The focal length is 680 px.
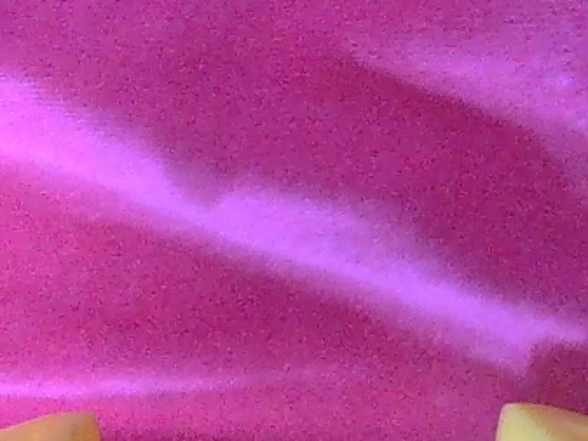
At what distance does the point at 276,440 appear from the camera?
0.114 metres

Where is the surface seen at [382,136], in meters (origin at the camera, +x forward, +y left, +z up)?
(0.091, -0.012, 0.011)

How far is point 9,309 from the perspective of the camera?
11.9 centimetres

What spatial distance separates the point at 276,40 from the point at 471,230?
0.037 m

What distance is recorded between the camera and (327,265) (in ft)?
0.327

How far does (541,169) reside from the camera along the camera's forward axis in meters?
0.088

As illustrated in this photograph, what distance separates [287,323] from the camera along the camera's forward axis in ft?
0.345

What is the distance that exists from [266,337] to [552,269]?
43mm

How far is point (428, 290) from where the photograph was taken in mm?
97

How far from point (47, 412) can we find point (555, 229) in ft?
0.301

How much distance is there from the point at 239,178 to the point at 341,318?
26 mm

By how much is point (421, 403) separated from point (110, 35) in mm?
71

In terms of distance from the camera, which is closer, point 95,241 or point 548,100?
point 548,100

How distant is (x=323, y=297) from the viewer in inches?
4.01

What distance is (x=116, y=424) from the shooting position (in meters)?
0.121

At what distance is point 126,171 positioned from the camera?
0.103 metres

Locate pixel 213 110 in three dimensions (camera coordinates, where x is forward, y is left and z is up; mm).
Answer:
(96, 11, 16)

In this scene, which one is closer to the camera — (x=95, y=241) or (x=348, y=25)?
(x=348, y=25)

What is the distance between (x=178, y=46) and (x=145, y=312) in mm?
44

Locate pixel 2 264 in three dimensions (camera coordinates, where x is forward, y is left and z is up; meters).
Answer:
(0.116, 0.050, -0.007)
